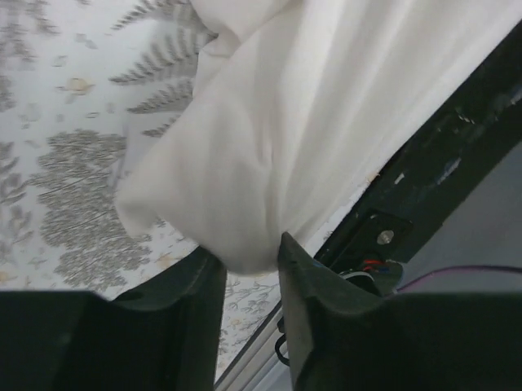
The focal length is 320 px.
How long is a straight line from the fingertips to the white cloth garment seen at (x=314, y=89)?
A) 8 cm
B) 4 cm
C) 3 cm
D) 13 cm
A) 8 cm
